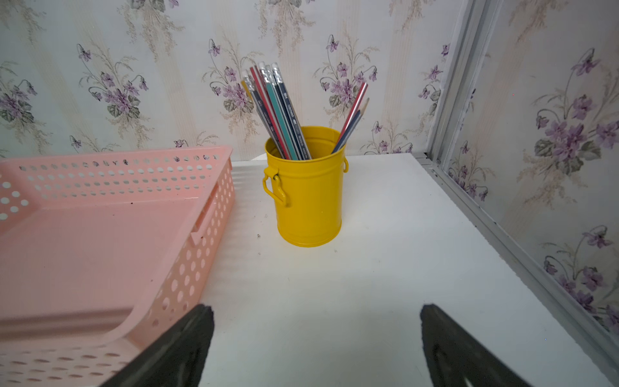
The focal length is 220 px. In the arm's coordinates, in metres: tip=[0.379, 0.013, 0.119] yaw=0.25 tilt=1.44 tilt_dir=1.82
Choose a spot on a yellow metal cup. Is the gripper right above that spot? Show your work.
Yellow metal cup: pixel (308, 201)
Spot straight below the gripper: below the image
Gap right in the image: about -0.005 m
Gap up in the image: about 0.145 m
Image right, in the arm's axes = (cos(yaw), sin(yaw)) = (cos(0.25), sin(0.25)) = (0.969, 0.247)
Image up, in the arm's axes = (-sin(yaw), cos(yaw)) = (-0.247, 0.969)
Move = gap right * image right + gap up * image up = -0.005 * (0.969, 0.247) + 0.145 * (-0.247, 0.969) = (-0.041, 0.139) m
Target = tip + move = (0.379, 0.013) + (-0.041, 0.139) = (0.338, 0.152) m
Distance to move = sqrt((-0.041)^2 + 0.139^2) = 0.145 m
Lined up (within 0.02 m)? 0.145 >= 0.02, so no
